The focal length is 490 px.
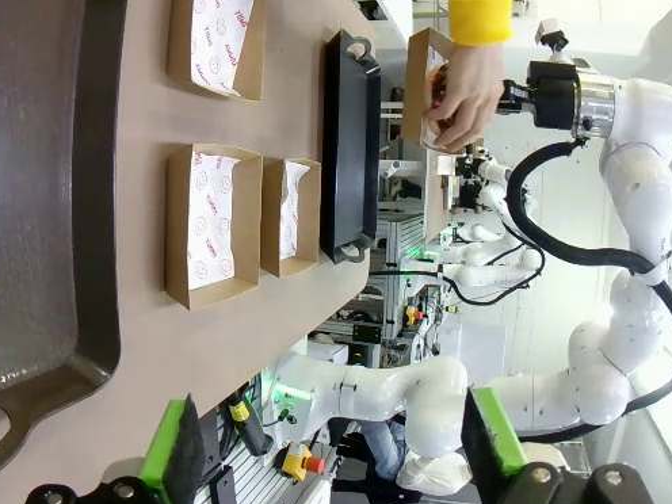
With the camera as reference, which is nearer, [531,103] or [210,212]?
[210,212]

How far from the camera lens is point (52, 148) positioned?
279 mm

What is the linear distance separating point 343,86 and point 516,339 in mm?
3980

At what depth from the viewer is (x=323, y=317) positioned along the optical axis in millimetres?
830

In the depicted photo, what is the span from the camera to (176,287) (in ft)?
1.34

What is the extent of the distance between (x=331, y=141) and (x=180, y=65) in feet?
1.32

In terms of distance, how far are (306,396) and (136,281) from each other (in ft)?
2.21

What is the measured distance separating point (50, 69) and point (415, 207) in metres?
2.56

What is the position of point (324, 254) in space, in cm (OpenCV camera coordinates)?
(-1.9, 0.3, 81.1)

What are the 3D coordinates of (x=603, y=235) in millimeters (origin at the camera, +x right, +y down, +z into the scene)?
(2512, -151, 4142)

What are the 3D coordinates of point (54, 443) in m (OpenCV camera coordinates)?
(-0.199, 0.137, 0.290)

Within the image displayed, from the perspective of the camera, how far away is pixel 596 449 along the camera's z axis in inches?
157.94

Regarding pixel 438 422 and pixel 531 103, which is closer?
pixel 531 103

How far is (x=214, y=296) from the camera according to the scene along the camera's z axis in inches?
18.55

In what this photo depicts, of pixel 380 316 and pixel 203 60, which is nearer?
pixel 203 60

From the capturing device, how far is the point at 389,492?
9.170ft

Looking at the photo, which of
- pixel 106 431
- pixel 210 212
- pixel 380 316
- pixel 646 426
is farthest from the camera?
pixel 646 426

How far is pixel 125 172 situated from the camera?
35.5cm

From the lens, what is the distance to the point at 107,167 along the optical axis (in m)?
0.30

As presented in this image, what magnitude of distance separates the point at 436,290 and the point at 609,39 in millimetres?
2753

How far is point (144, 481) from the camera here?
0.10 meters

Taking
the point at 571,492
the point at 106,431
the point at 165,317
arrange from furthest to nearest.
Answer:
the point at 165,317 > the point at 106,431 > the point at 571,492

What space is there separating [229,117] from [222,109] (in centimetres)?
1.4
